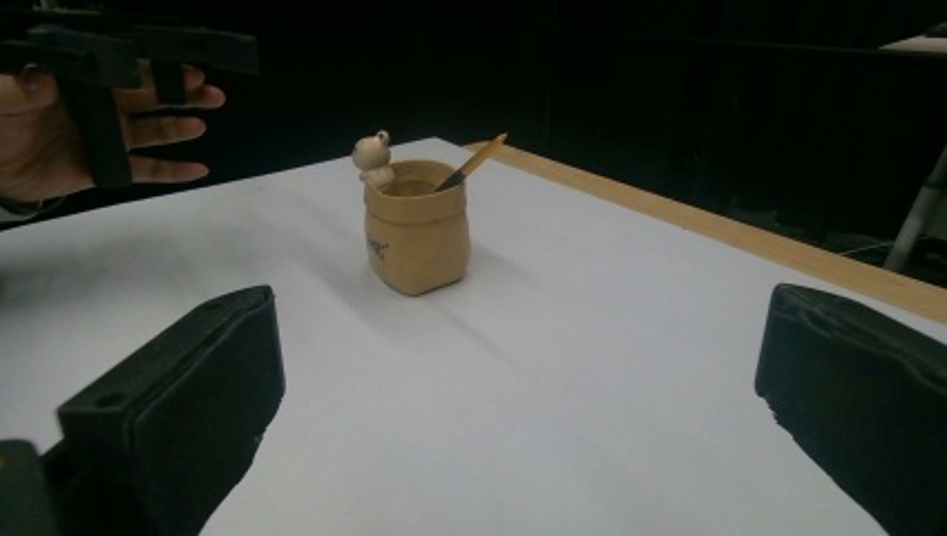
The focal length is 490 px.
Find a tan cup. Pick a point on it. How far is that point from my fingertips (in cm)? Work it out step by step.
Where the fingertips would meet: at (511, 296), depth ~ 11.2 cm
Tan cup: at (416, 217), depth ~ 31.9 cm
Forward = object depth - fingertip depth = 31.9 - 11.2 = 20.7 cm
Right of the fingertips ~ -4.6 cm
Down from the fingertips ~ -3.9 cm
Distance = sqrt(forward**2 + right**2 + down**2) = sqrt(20.7**2 + (-4.6)**2 + (-3.9)**2) = 21.6 cm
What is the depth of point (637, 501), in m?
0.212
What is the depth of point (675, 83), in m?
1.416
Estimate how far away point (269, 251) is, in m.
0.411
